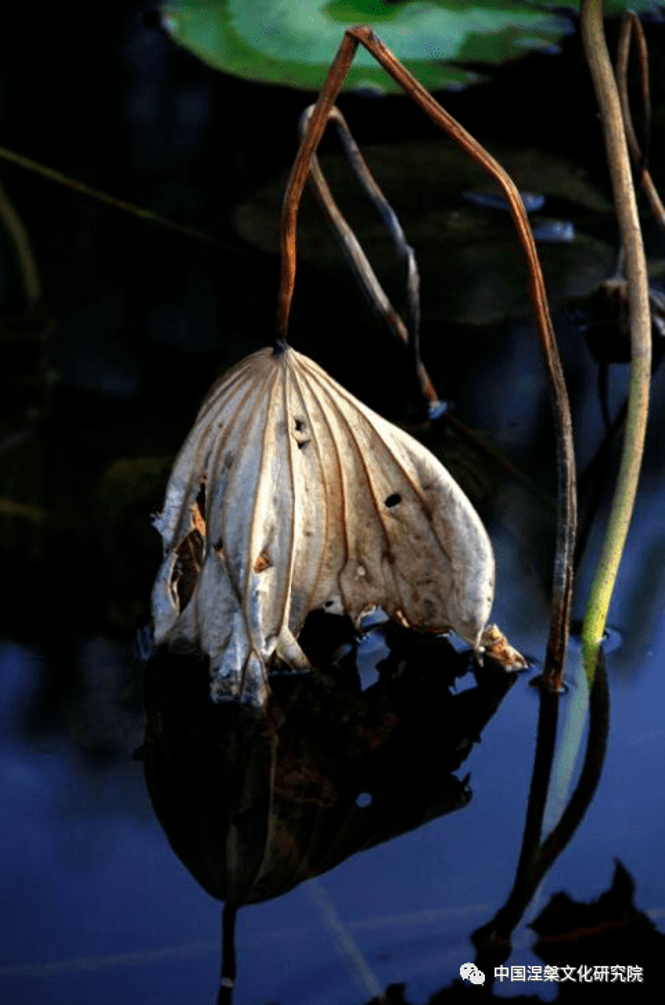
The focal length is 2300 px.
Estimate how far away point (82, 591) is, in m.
1.630
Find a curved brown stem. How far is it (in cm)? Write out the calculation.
Pixel: (536, 297)
Endpoints: (342, 42), (559, 685)
Size in pixels = √((559 - 342)² + (685 - 42)²) = 679 px
Real size ≈ 41.0 cm
Depth = focal length × real size / size in pixels = 2300 × 41.0 / 679 = 138.9 cm
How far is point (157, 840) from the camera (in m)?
1.402
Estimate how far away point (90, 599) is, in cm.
161.9
